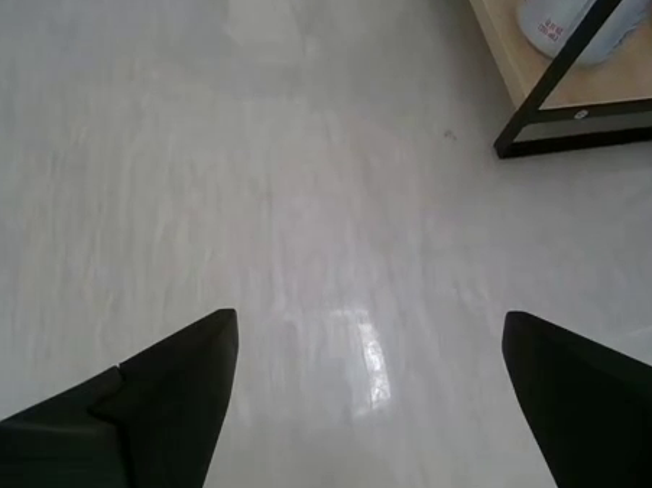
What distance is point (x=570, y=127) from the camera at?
31.7 cm.
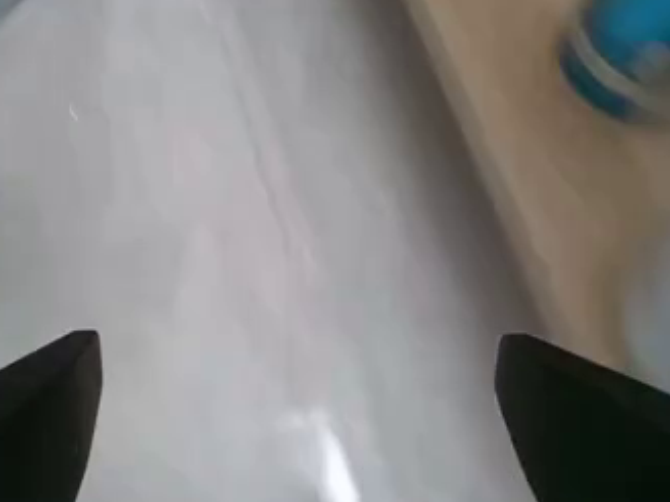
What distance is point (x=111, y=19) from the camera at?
27.5 cm.
